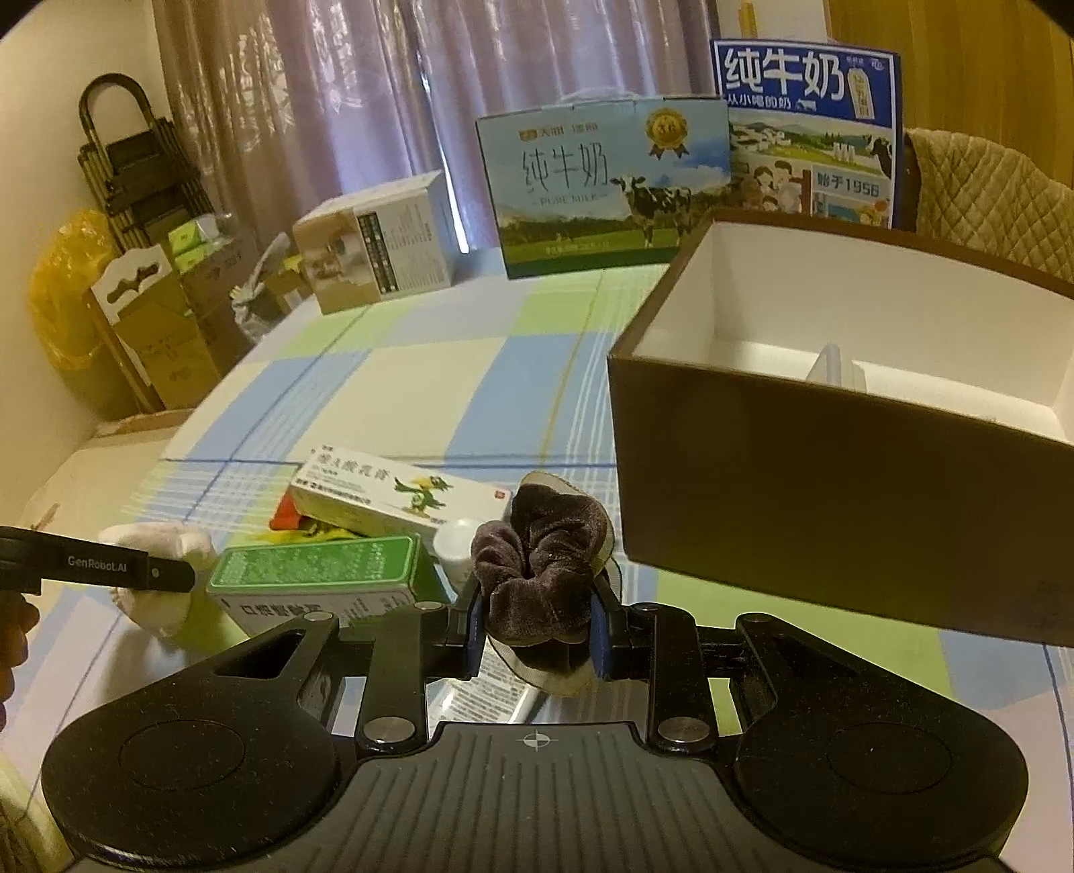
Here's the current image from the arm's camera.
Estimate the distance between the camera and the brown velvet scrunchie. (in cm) 12.8 cm
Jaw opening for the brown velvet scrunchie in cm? 3.2 cm
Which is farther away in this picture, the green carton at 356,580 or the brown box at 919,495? the green carton
